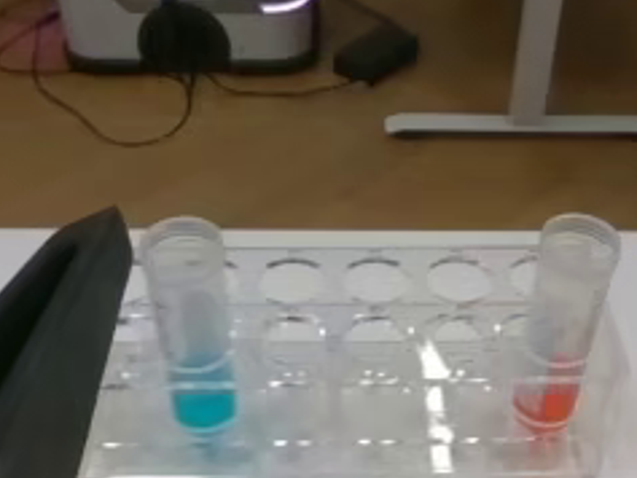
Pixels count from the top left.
The real-world width of the blue-liquid tube at (194, 331) is close to 2.6 centimetres.
The red tube at (565, 326) has a depth from the camera of 33.8 centimetres.
The distance from the blue-liquid tube at (194, 331) to the red tube at (565, 326) is 14.3 centimetres.
